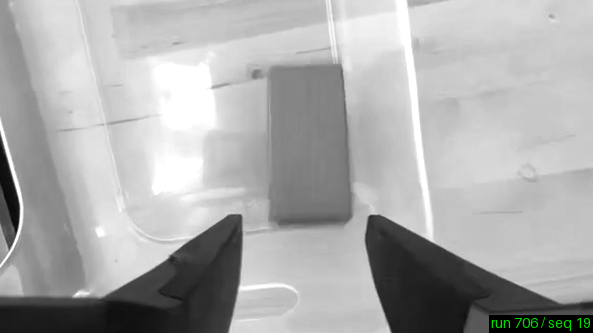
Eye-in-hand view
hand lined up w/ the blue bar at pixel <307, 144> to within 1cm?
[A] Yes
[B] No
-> B
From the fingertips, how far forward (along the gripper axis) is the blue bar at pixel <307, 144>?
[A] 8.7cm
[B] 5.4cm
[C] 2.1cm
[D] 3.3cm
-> D
